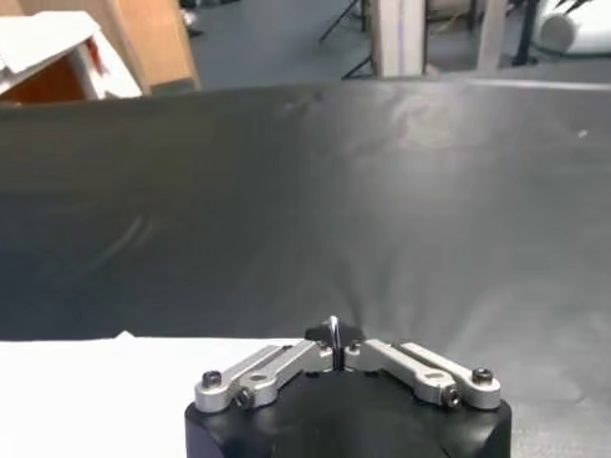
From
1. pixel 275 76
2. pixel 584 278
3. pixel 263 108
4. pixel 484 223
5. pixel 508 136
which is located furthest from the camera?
pixel 275 76

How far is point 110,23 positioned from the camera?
198.5cm

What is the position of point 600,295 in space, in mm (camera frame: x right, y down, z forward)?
(169, 38, 228)

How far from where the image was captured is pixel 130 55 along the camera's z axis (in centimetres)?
209.9

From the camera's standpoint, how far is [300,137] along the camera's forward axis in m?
0.406

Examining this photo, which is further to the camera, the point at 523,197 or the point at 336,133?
the point at 336,133

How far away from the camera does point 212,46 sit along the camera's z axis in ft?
11.215

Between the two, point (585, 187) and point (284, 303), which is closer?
point (284, 303)

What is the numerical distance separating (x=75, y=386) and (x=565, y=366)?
26.2 centimetres

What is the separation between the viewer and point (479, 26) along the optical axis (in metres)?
2.915

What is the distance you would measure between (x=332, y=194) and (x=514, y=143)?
166 millimetres

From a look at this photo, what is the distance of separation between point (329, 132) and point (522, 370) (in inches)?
10.84

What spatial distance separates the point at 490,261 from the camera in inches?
10.13

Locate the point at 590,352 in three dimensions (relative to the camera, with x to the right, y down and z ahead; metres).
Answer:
(0.146, 0.063, 0.204)

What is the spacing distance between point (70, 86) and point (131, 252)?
3.569ft

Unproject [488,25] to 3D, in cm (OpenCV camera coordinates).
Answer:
(55.0, -61.1, 122.2)

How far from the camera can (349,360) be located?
7.75 inches

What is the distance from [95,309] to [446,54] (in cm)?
283.6

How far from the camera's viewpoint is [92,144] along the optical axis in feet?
1.497

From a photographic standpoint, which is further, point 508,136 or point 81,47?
point 81,47

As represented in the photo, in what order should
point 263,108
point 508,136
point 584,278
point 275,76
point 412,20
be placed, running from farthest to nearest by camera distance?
point 275,76 → point 412,20 → point 263,108 → point 508,136 → point 584,278

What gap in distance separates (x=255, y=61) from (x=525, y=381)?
3139 mm

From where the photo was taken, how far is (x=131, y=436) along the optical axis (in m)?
0.202
